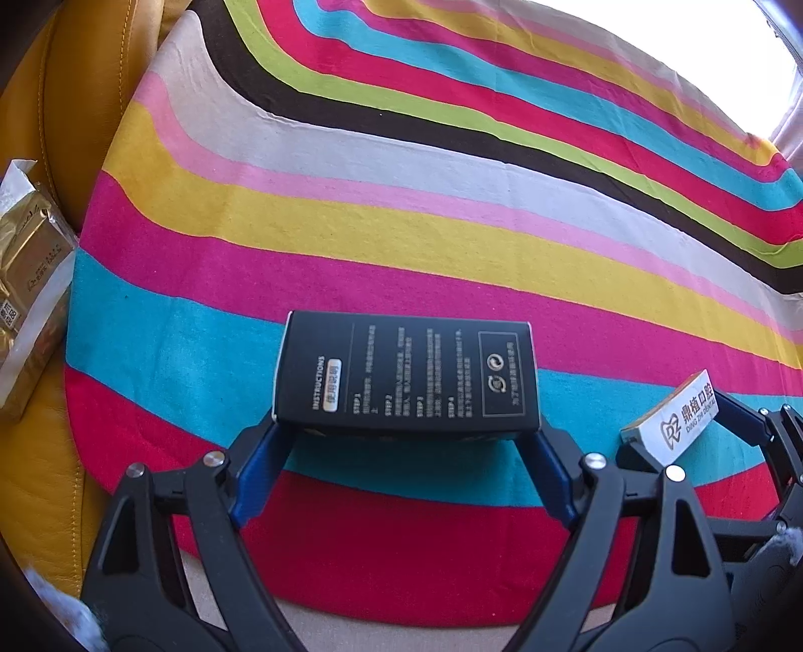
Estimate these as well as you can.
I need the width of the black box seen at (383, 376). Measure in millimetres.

37

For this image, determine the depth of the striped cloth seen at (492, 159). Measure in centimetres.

21.9

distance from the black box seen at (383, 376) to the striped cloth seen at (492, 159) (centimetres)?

20.6

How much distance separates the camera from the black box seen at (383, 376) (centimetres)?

8.9

